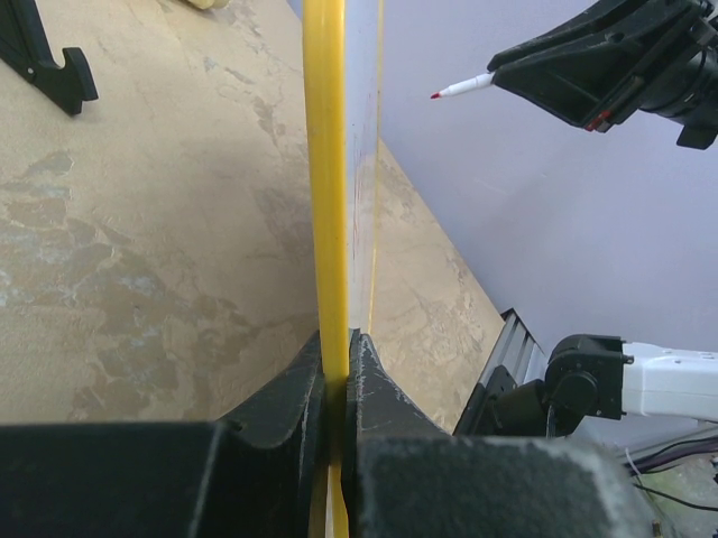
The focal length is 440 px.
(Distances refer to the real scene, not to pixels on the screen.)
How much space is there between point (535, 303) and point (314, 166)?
0.726 m

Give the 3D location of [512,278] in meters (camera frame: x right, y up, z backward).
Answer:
(0.248, -0.010, -0.742)

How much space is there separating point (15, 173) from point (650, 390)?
0.499m

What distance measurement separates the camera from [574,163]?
2.163 ft

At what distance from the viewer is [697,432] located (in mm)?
655

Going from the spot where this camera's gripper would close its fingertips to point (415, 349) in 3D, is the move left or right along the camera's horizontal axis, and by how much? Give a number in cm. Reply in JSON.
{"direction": "right", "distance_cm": 6.0}

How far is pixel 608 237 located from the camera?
26.18 inches

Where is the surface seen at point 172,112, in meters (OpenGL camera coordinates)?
(-0.165, 0.136, -0.369)

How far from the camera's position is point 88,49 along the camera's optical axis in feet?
1.091

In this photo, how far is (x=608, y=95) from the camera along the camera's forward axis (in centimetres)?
31.3

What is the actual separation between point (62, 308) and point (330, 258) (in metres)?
0.202

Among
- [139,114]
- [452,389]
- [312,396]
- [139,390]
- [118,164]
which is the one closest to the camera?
[312,396]

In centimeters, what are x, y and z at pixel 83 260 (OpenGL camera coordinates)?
(-16.0, 0.7, -24.4)

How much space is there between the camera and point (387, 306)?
46.5cm

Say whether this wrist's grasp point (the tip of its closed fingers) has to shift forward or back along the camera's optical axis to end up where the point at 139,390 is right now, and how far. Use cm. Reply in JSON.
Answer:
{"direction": "forward", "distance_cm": 8.2}

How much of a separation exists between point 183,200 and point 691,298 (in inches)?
27.55

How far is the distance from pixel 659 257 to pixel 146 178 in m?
0.682

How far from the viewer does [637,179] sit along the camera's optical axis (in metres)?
0.630

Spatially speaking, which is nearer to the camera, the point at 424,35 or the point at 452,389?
the point at 452,389

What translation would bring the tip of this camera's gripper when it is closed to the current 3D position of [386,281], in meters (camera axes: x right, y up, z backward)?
(0.031, 0.014, -0.342)

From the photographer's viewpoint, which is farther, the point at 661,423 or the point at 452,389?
the point at 661,423

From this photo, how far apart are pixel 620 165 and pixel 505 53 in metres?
0.415

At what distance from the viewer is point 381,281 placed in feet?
1.580

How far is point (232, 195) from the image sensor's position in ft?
1.214

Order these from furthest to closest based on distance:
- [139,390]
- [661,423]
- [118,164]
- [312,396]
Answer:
[661,423], [118,164], [139,390], [312,396]

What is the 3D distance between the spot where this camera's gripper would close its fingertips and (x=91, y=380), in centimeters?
14.8

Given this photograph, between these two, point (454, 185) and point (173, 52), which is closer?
point (173, 52)
